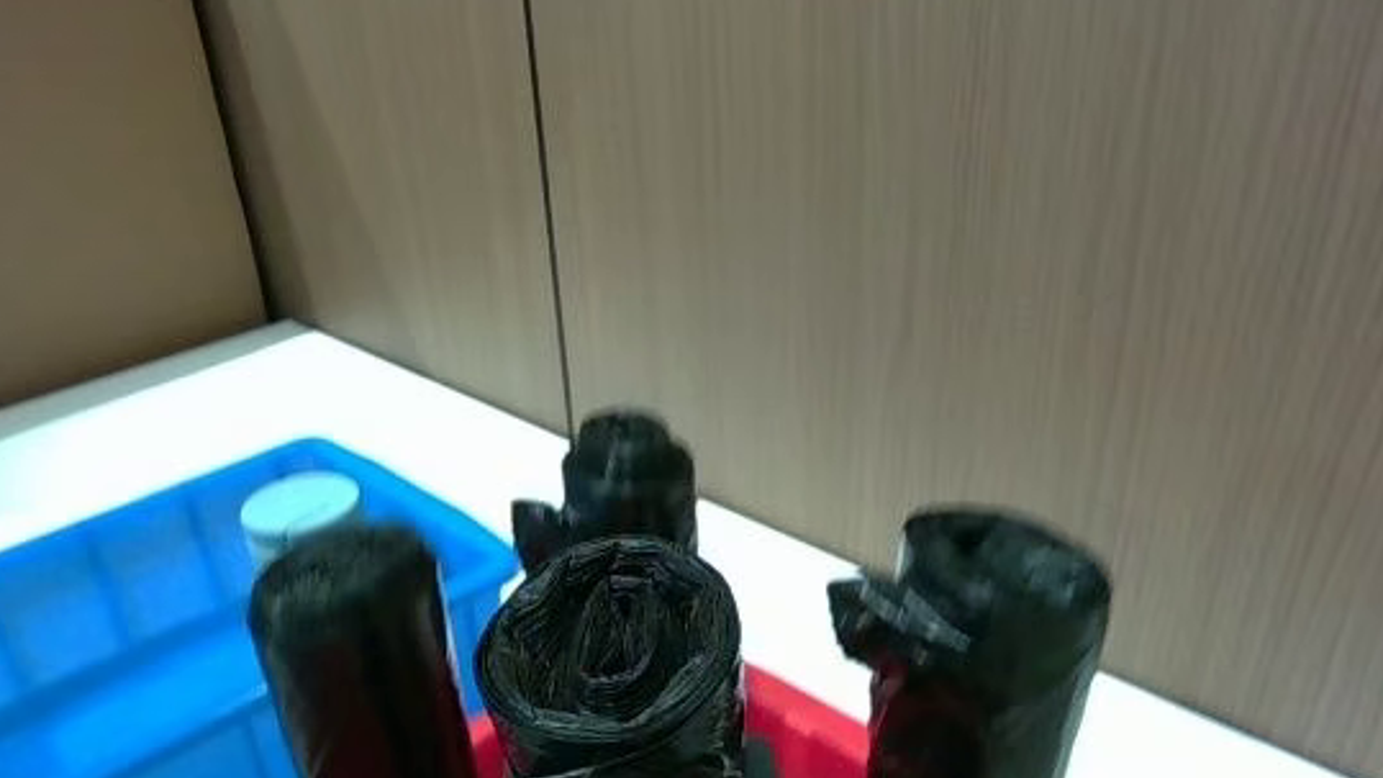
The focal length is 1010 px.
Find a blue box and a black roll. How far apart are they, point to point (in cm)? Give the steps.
Blue box: at (42, 740), depth ~ 42.6 cm
Black roll: at (611, 658), depth ~ 14.1 cm
Difference across the image ~ 26.0 cm
Depth difference = 42.6 - 14.1 = 28.5 cm
Total distance = sqrt(difference across the image**2 + depth difference**2) = sqrt(26.0**2 + 28.5**2) = 38.6 cm
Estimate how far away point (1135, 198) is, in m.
0.349
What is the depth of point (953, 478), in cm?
44.8
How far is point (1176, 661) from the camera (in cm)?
40.1
